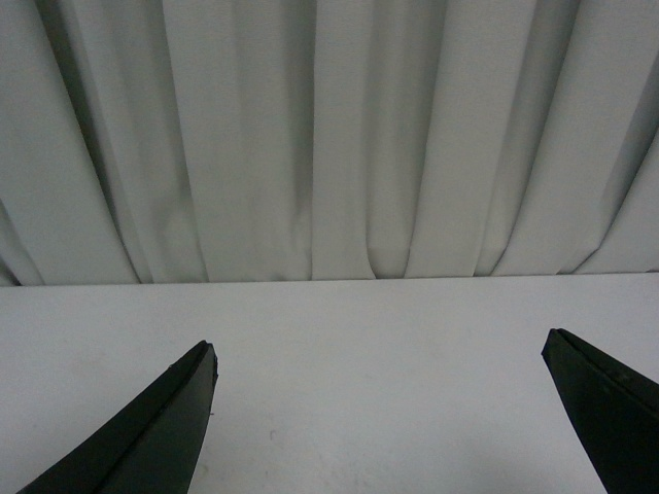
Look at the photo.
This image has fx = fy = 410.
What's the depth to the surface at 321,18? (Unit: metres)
0.354 m.
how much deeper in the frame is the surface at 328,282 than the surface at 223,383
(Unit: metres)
0.145 m.
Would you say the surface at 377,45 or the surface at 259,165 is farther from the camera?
The surface at 259,165.
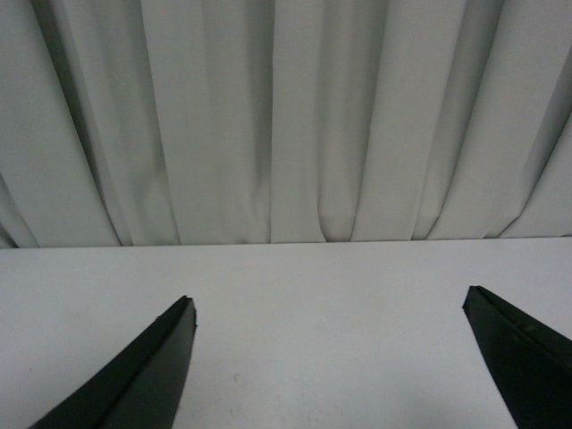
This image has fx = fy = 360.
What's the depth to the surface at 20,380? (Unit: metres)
0.370 m.
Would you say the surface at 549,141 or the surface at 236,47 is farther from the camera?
The surface at 549,141.
